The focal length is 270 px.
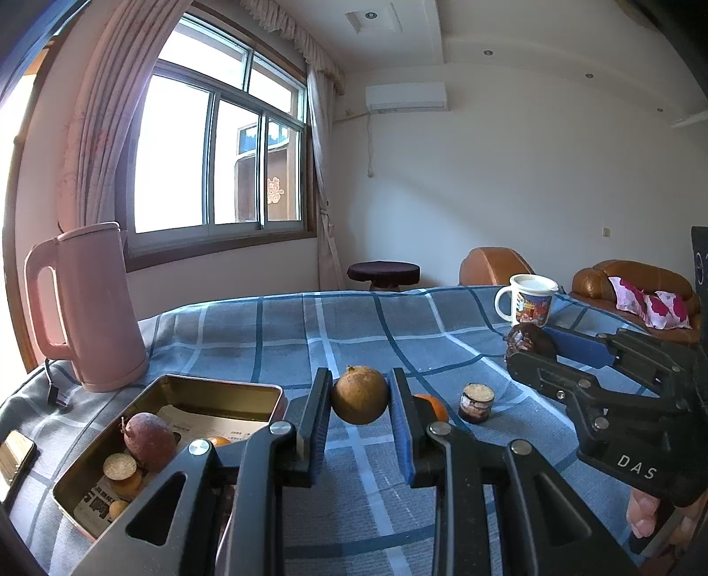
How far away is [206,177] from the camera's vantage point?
124.3cm

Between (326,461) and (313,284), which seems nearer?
(326,461)

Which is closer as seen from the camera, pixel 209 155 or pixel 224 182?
pixel 209 155

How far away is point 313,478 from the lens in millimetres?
67

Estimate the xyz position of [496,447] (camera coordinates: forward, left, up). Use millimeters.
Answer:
(69, -44, -45)

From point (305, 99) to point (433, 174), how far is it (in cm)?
143.5

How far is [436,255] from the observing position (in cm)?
249.1

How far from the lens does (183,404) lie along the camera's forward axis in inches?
9.60

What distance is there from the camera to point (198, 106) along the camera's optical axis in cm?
104.4

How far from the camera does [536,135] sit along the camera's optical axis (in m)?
1.798

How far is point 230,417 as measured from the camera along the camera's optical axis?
0.796ft

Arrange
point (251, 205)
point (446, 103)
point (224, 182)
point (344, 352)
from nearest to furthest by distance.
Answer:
point (344, 352) → point (224, 182) → point (251, 205) → point (446, 103)

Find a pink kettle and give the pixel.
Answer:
(86, 307)

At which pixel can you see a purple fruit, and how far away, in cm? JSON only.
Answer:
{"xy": [148, 441], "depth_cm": 14.6}

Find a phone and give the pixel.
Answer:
(16, 451)

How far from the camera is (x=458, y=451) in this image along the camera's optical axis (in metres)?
0.066

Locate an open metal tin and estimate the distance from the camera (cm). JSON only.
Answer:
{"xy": [221, 392], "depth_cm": 23.6}

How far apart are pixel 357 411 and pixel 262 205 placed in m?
1.950

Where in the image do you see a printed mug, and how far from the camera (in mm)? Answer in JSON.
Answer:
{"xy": [529, 299], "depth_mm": 410}

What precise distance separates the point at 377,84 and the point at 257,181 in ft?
5.637

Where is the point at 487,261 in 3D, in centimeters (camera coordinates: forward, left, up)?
(137.1, -72.4, 24.4)

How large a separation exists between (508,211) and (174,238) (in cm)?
259.4

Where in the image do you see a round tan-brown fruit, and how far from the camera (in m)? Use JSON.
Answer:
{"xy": [359, 401], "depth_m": 0.101}
